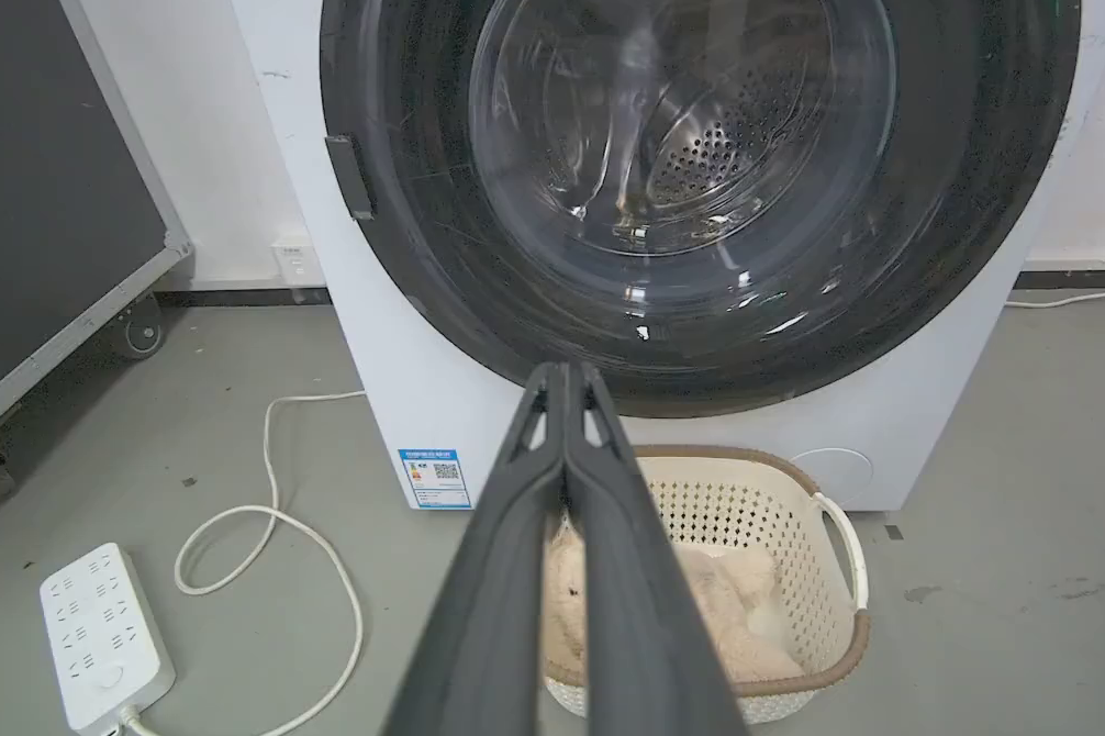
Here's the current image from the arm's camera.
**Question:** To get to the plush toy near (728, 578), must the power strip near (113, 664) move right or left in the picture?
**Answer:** right

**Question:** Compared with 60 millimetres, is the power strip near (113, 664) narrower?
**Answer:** no

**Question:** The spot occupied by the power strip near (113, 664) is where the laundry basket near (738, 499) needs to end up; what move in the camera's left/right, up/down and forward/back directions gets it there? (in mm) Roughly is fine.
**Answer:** 675 to the left, 171 down, 44 back

